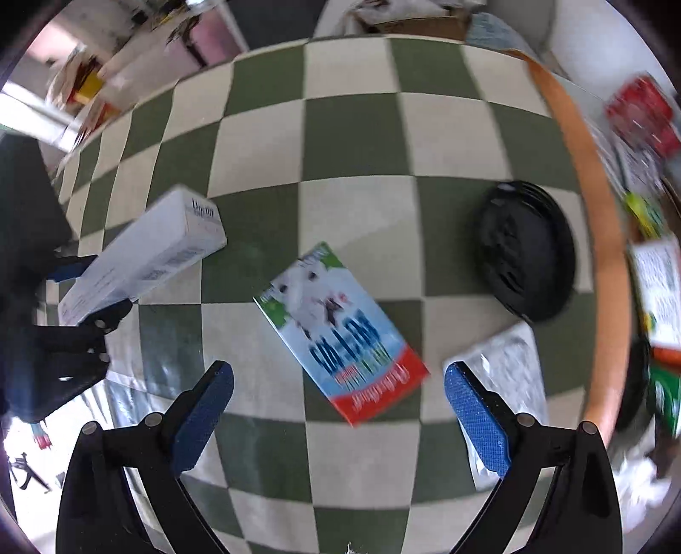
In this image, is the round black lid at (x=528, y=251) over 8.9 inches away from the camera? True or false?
false
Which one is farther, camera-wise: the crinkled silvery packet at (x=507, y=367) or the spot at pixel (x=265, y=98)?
the spot at pixel (x=265, y=98)
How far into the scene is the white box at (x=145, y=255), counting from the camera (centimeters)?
approx. 13.7 centimeters
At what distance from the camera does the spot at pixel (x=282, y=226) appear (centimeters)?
approx. 17.7 centimeters
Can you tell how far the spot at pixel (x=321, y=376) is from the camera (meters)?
approx. 0.161 meters
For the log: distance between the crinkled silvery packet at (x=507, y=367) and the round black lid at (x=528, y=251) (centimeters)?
approx. 8.1 centimeters
